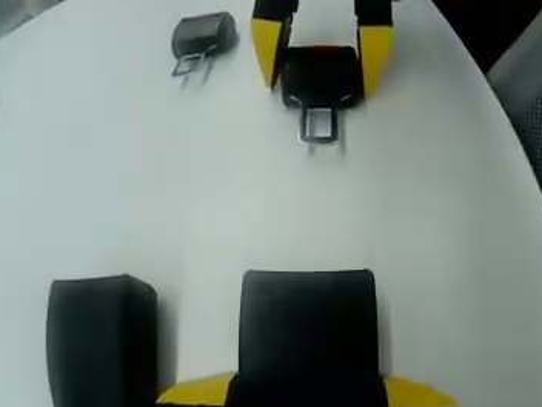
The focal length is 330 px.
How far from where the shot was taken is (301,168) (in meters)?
0.175

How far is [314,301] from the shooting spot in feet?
0.342

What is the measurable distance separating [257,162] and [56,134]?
0.180 meters

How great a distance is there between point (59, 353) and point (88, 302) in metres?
0.029

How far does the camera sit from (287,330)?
0.100 m

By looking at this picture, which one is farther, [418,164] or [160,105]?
[160,105]

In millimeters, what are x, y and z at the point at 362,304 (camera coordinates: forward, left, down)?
(101, -30, 33)

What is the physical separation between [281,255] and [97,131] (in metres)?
0.168

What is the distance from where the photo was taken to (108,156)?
19.9 cm

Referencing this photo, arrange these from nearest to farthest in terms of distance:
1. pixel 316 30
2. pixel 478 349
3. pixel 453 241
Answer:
pixel 478 349
pixel 453 241
pixel 316 30

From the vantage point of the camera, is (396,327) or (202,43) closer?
(396,327)

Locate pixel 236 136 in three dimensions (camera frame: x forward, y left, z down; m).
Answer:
(0.194, 0.021, -0.040)

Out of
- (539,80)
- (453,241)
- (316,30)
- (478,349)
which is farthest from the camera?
(316,30)

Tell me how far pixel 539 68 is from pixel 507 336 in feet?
0.661

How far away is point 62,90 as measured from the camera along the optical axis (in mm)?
264

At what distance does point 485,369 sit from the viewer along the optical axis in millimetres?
108

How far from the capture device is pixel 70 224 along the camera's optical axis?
0.173m

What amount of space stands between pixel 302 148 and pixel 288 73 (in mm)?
51

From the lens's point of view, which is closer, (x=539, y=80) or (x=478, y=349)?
(x=478, y=349)

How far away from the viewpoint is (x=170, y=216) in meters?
0.168

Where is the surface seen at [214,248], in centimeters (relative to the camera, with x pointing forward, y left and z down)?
(15.5, 2.7, 2.2)

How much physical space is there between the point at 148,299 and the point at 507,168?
21.2 cm

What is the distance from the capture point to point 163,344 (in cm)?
13.2
